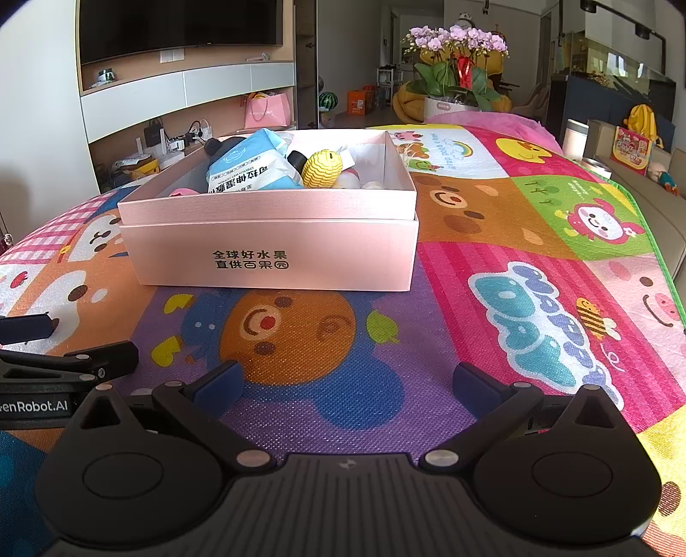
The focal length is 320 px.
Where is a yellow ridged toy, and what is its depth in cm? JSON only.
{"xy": [322, 169], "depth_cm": 23.2}
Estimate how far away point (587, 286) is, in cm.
23.4
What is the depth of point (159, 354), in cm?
15.8
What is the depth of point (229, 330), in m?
0.176
